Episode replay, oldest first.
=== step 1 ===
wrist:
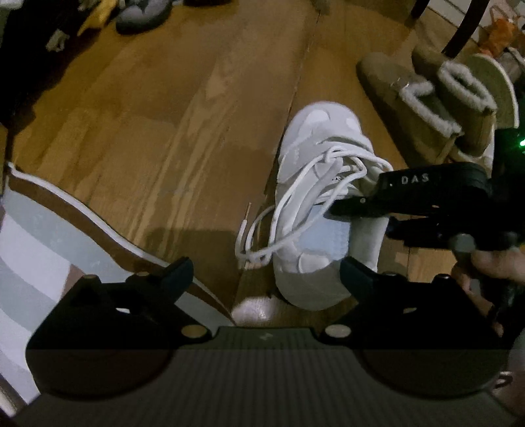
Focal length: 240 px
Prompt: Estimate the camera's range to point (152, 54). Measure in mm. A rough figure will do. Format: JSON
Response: {"answer_mm": 336}

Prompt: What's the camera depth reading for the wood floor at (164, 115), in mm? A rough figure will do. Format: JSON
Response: {"answer_mm": 296}

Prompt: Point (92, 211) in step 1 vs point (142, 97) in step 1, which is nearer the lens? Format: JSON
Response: {"answer": "point (92, 211) in step 1"}

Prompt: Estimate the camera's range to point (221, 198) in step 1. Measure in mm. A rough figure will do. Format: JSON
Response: {"answer_mm": 271}

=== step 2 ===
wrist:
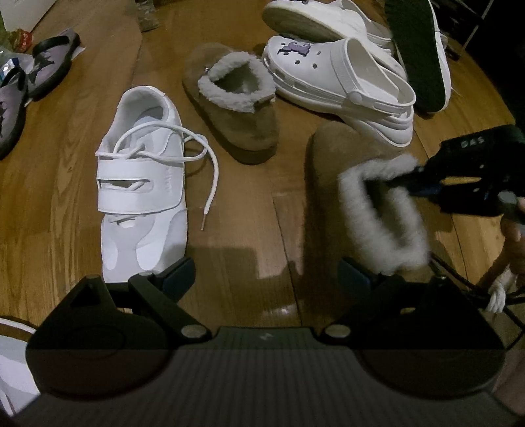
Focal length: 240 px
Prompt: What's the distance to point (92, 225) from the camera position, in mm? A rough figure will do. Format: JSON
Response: {"answer_mm": 278}

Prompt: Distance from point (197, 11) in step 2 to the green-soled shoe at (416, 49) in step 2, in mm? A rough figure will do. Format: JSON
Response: {"answer_mm": 545}

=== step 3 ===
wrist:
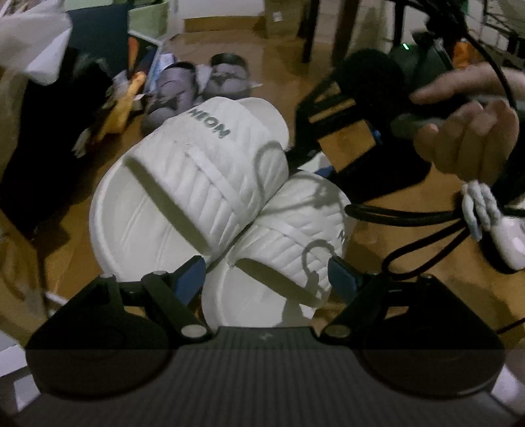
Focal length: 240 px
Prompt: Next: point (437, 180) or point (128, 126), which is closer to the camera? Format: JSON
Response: {"answer": "point (437, 180)"}

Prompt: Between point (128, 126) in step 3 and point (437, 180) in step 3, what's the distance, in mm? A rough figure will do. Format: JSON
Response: {"answer_mm": 655}

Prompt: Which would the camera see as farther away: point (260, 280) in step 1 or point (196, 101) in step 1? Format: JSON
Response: {"answer": "point (196, 101) in step 1"}

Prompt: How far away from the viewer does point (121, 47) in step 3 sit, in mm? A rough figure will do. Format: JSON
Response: {"answer_mm": 400}

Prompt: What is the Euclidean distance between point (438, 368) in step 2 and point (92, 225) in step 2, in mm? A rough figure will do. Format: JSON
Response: {"answer_mm": 369}

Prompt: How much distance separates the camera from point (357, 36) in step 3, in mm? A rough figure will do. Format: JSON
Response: {"answer_mm": 1130}

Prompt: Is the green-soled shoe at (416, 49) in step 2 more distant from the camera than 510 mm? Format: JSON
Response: {"answer": false}

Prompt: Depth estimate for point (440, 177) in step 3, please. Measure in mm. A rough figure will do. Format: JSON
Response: {"answer_mm": 401}

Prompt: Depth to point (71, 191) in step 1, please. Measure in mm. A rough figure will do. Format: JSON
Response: {"answer_mm": 244}

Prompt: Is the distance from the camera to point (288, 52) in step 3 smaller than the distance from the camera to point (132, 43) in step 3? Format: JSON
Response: {"answer": false}

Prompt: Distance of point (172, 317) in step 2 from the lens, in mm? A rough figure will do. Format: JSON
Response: {"answer_mm": 69}

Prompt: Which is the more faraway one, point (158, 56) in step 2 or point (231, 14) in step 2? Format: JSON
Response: {"answer": "point (231, 14) in step 2"}

